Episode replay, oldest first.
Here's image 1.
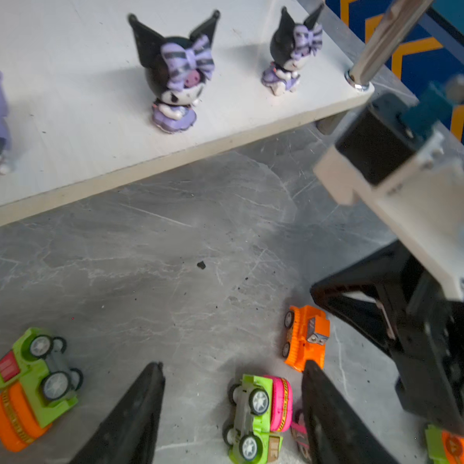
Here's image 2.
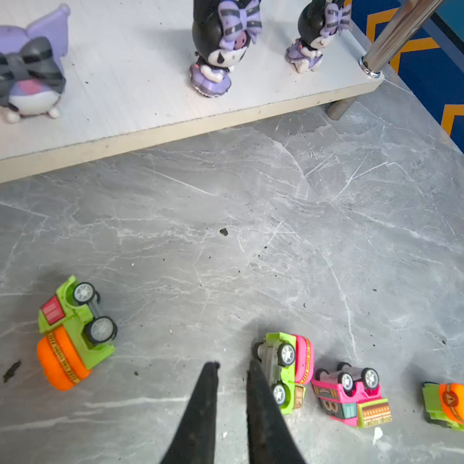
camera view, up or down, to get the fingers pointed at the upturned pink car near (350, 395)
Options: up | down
down
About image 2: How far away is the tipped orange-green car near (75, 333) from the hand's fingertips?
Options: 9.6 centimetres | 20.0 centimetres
9.6 centimetres
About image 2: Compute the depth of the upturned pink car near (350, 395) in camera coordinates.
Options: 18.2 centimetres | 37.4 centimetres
18.2 centimetres
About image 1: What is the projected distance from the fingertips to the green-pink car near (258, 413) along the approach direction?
3.3 centimetres
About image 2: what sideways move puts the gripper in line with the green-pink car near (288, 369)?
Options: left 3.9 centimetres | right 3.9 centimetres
right 3.9 centimetres
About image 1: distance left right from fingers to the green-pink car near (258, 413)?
right 1.7 centimetres
